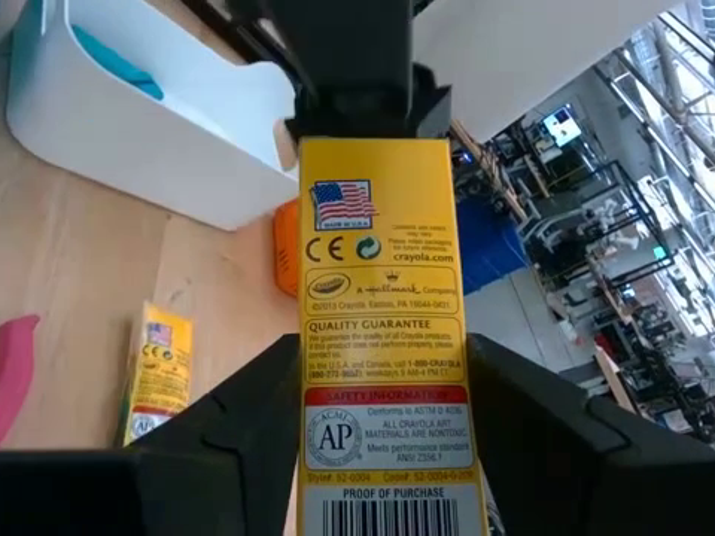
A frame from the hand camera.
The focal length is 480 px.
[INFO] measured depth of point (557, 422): 3in.
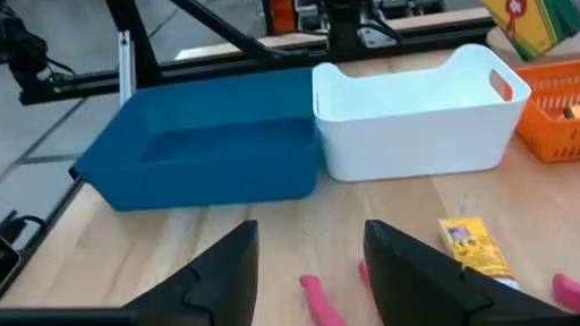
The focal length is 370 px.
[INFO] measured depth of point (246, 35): 25in.
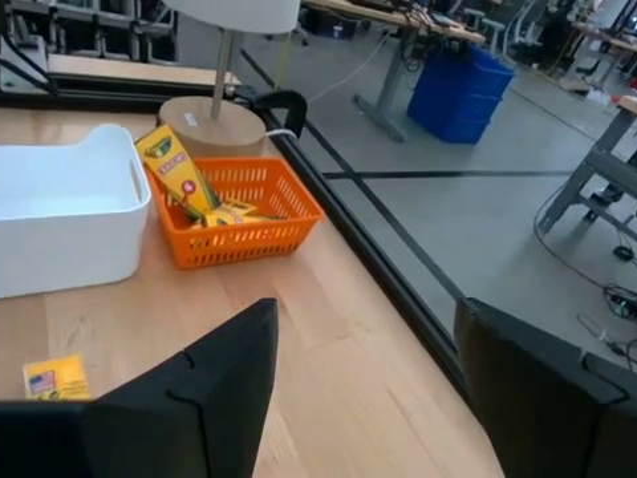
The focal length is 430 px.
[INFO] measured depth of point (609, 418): 2in.
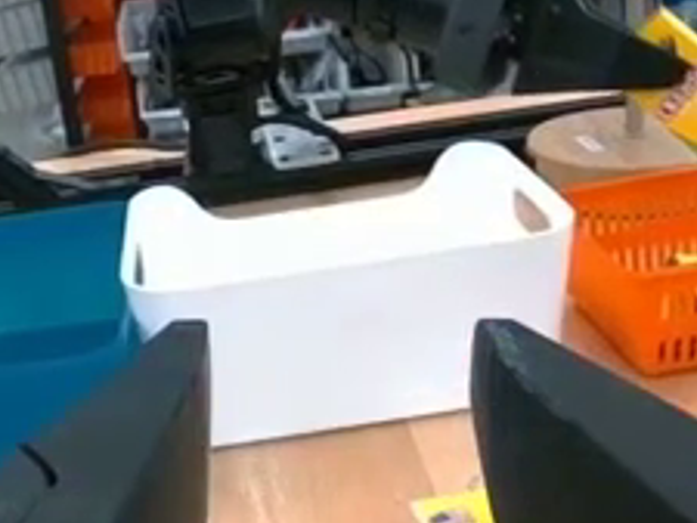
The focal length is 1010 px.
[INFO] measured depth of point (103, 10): 98in.
